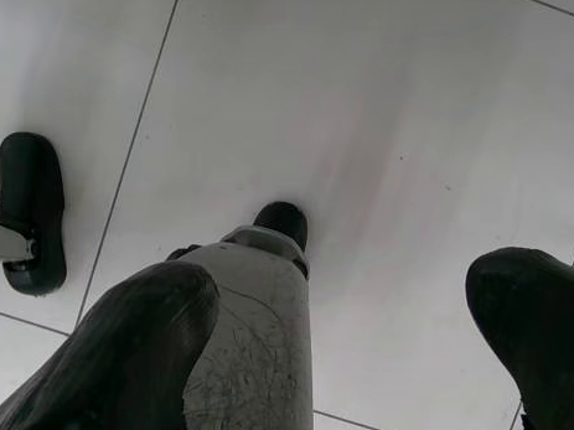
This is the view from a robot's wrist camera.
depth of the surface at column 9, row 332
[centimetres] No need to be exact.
60 cm
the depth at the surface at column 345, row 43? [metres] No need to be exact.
0.56 m
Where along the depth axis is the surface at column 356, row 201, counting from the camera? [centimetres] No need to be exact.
58 cm
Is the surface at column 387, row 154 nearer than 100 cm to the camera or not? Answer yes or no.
yes
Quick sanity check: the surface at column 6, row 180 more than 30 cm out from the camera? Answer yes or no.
yes
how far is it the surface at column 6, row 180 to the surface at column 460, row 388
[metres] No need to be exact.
0.58 m
